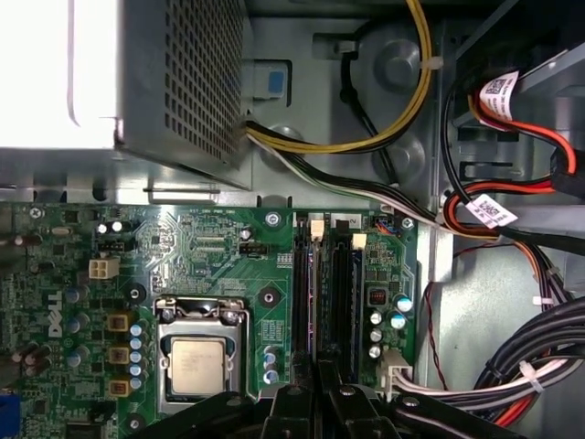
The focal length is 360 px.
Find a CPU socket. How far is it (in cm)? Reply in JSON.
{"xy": [202, 331], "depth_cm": 19.6}
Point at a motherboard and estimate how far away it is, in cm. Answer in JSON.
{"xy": [141, 311], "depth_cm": 20.1}
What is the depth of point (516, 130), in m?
0.132
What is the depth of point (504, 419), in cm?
14.8
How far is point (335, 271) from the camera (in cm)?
18.9
